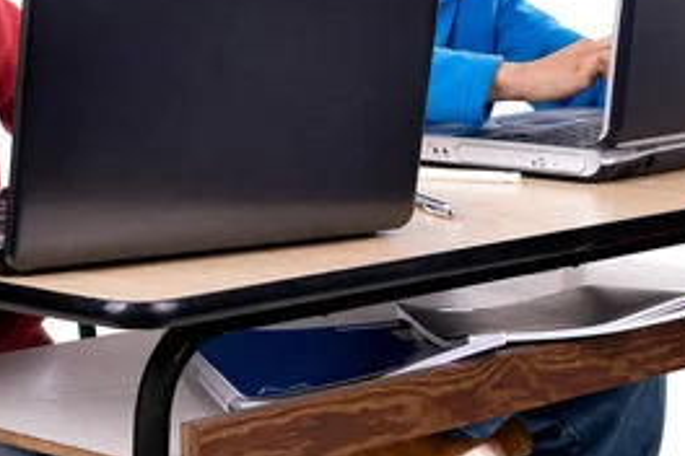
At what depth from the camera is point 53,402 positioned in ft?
7.70

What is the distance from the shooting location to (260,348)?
2.45 m

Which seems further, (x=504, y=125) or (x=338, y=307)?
(x=504, y=125)

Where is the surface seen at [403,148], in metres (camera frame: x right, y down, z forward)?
(0.05, -0.07, 2.32)

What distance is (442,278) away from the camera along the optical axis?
2.28 meters

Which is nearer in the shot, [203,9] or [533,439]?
[203,9]

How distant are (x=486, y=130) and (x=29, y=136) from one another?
888 mm

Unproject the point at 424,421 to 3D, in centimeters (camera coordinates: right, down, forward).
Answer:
(7, 17, 232)

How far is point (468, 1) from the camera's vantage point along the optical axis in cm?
319

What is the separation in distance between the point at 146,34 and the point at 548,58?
87 centimetres

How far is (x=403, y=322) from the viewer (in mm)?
2585

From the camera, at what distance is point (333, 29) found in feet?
7.34

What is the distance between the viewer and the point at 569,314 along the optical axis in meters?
2.63

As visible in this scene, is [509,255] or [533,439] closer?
[509,255]

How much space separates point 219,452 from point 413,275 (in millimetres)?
237

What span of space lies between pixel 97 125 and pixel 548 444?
3.79ft

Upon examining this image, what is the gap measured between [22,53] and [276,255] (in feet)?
1.09

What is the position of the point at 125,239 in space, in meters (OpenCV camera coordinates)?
(-0.18, 0.01, 2.15)

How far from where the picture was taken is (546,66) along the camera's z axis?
2883 mm

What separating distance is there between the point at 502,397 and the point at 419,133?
0.26 m

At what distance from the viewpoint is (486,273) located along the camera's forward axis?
2335mm

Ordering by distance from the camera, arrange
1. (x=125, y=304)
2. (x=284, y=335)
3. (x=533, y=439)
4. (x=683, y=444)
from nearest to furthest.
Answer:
(x=125, y=304) → (x=284, y=335) → (x=533, y=439) → (x=683, y=444)

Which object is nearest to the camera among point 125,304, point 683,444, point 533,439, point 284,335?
point 125,304
